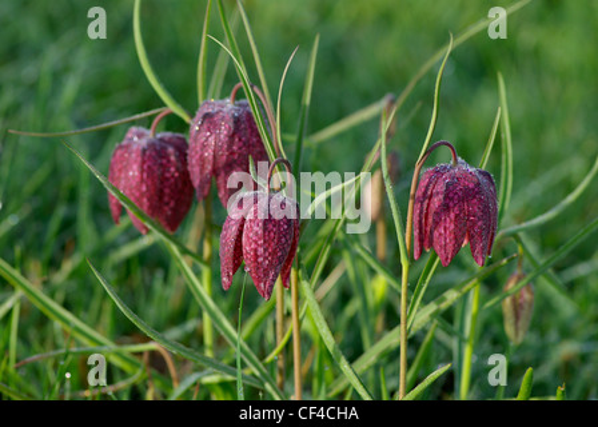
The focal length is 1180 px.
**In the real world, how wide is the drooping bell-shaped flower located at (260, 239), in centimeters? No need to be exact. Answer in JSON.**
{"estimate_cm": 3}

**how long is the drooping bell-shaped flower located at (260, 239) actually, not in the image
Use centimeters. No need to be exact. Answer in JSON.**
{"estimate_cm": 5}

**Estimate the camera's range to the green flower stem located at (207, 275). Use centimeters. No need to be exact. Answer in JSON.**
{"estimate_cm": 50}

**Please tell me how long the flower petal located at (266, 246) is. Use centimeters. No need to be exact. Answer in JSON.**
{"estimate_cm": 4}

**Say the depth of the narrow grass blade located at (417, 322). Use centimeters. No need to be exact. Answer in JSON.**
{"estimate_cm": 47}

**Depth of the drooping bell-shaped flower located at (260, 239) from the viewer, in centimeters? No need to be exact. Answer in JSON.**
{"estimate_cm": 42}

